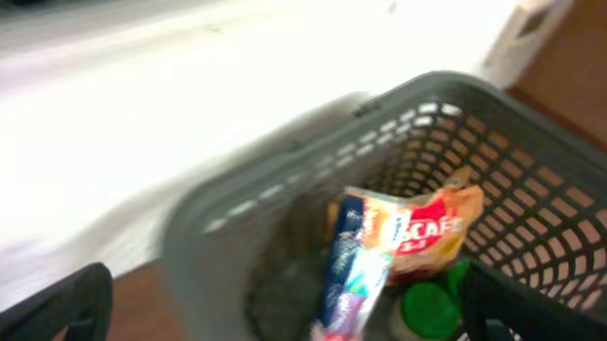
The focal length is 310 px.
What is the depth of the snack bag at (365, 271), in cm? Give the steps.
Physical size ≈ 7.2 cm
Opposite edges: (327, 262), (386, 276)
Size in the image = sqrt((386 - 327)^2 + (276 - 262)^2) = 61 px
Depth = focal length * physical size / size in the image = 310 * 7.2 / 61 = 36.6 cm
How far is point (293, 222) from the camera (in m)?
0.422
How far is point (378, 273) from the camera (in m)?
0.364
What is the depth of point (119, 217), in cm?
41.6
